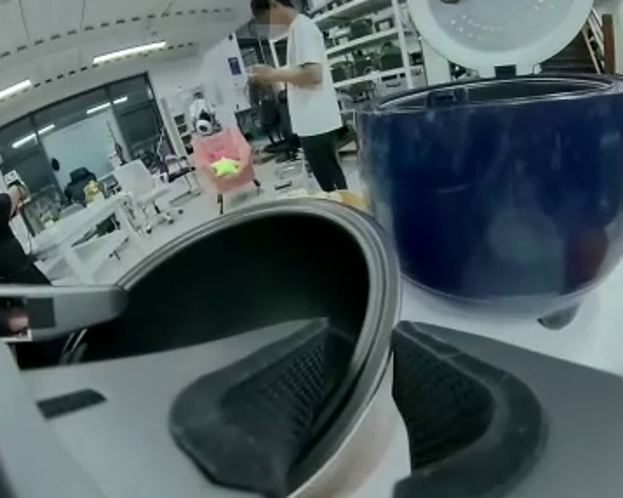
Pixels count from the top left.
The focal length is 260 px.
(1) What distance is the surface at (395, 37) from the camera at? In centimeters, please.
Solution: 201.7 centimeters
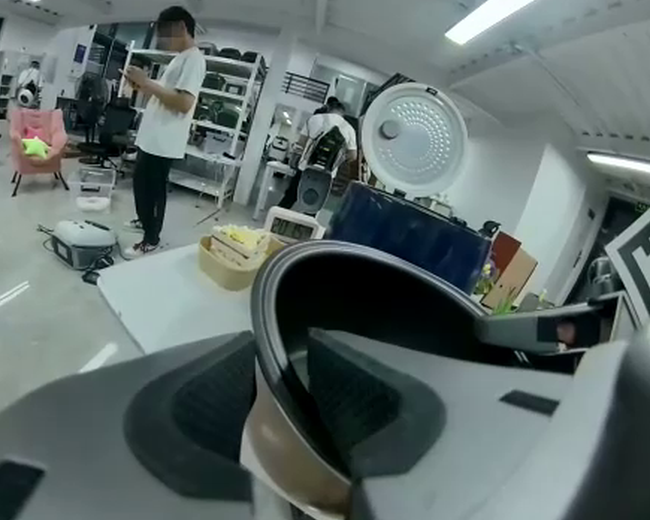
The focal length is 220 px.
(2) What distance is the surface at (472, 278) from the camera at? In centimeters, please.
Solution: 34.0 centimeters
